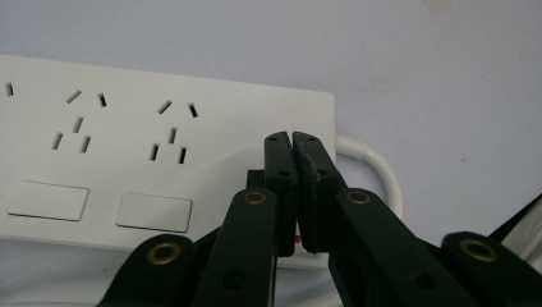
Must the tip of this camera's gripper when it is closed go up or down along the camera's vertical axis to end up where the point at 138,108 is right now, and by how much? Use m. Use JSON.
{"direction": "up", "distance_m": 0.024}

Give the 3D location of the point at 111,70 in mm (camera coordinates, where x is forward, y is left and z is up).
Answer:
(139, 80, 42)

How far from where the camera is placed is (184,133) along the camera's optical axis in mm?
130

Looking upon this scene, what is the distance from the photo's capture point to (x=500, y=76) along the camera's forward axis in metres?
0.183

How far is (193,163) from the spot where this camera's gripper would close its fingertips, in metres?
0.047

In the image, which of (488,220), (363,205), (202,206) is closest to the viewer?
(363,205)

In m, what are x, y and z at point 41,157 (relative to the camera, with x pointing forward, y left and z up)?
(0.122, 0.101, -0.002)

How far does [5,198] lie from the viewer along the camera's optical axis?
11.5 centimetres

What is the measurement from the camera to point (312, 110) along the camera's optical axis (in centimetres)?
13.8

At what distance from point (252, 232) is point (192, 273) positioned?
15mm

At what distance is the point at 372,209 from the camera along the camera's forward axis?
0.070 metres

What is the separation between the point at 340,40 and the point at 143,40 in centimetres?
12.9

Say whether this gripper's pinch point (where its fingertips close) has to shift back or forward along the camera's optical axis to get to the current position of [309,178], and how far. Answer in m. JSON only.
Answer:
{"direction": "back", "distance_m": 0.028}

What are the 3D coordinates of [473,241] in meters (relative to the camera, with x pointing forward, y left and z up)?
(0.062, -0.045, -0.020)

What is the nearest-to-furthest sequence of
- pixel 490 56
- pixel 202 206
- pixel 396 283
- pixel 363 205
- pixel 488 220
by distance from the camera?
1. pixel 396 283
2. pixel 363 205
3. pixel 202 206
4. pixel 488 220
5. pixel 490 56

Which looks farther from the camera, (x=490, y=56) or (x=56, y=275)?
(x=490, y=56)

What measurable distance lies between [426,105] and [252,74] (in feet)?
0.360

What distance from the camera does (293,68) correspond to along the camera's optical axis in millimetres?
175

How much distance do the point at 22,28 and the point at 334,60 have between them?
0.654 ft

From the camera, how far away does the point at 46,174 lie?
119 millimetres

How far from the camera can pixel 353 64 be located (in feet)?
0.587

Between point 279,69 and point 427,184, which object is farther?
point 279,69

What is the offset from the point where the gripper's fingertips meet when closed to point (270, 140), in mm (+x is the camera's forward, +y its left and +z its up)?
(-10, 10, 7)

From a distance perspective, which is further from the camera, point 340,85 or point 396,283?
point 340,85

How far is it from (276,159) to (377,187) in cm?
8.3

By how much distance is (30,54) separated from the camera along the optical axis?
6.64 inches
